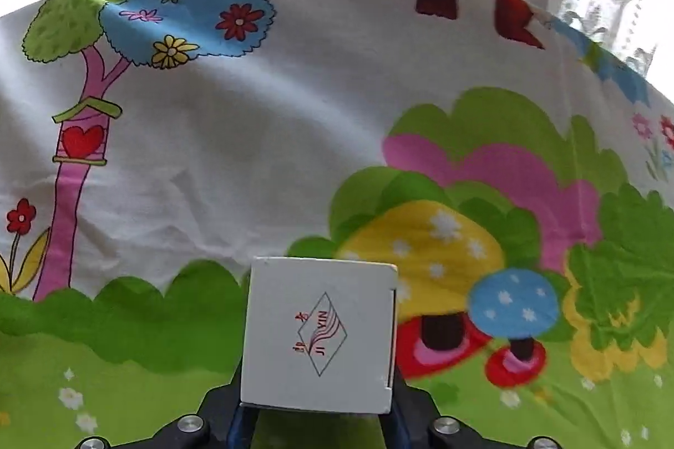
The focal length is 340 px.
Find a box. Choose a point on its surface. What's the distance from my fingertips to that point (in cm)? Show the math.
Where the fingertips would meet: at (315, 358), depth ≈ 13.1 cm
Box: at (320, 322), depth ≈ 8.6 cm
Forward = object depth - fingertip depth = 8.6 - 13.1 = -4.5 cm
Right of the fingertips ≈ 0.1 cm
Down from the fingertips ≈ -2.1 cm
Total distance = √(forward² + right² + down²) = √((-4.5)² + 0.1² + (-2.1)²) = 5.0 cm
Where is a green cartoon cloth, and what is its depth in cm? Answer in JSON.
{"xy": [86, 177], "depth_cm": 13.5}
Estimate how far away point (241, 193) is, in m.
0.154
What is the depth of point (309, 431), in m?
0.117
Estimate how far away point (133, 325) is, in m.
0.132
